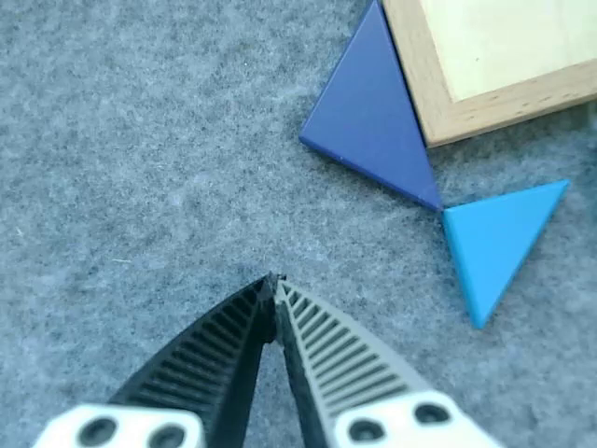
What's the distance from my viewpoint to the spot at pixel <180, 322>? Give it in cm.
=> Around 14 cm
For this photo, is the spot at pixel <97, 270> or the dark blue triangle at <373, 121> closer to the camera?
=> The dark blue triangle at <373, 121>
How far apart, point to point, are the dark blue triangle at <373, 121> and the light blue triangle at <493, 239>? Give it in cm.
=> Around 5 cm
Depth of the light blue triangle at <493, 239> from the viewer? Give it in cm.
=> Around 11 cm
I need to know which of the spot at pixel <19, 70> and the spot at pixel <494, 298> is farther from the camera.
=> The spot at pixel <19, 70>
